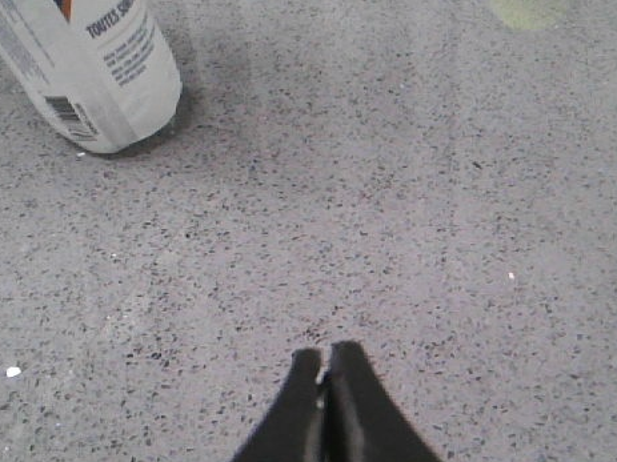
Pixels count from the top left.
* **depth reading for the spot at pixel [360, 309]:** 27.8 centimeters
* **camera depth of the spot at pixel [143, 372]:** 26.2 centimeters
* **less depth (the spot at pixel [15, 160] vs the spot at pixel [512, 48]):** the spot at pixel [15, 160]
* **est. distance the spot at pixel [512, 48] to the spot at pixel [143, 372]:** 30.0 centimeters
